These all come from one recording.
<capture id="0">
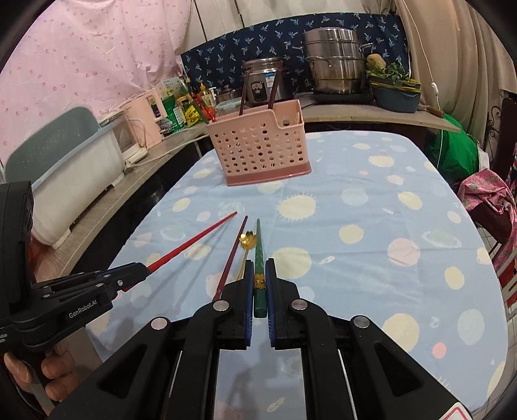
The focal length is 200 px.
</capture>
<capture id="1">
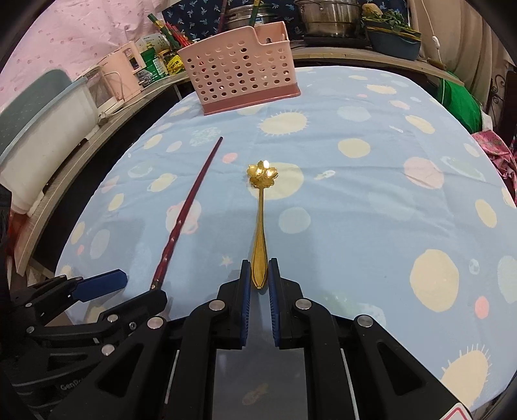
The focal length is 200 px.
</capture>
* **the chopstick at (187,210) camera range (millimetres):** 187
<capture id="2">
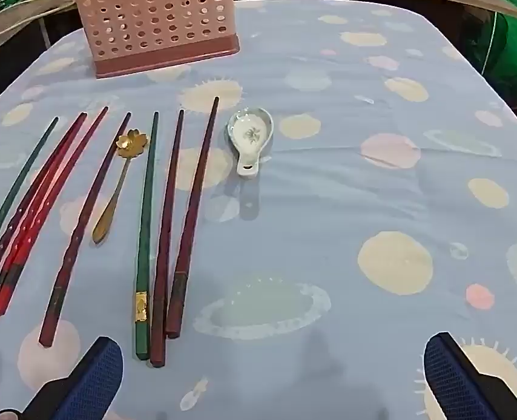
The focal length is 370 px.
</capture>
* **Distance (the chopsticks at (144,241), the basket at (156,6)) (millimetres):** 290
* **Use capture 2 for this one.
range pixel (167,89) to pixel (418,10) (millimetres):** 671
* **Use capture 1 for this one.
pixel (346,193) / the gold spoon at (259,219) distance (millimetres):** 76
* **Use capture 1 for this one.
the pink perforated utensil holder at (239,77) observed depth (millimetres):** 275
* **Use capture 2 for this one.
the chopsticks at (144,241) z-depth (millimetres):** 239
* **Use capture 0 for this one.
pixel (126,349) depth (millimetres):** 44
